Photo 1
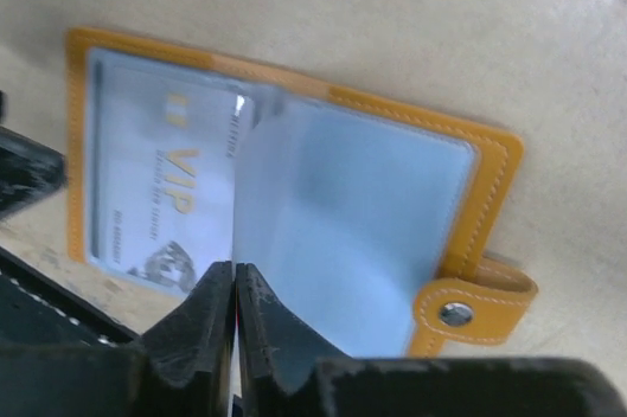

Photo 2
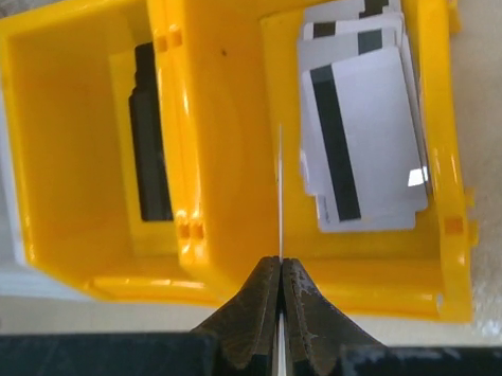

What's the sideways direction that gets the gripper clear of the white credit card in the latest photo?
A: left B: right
A

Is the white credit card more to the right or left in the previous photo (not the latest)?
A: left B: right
A

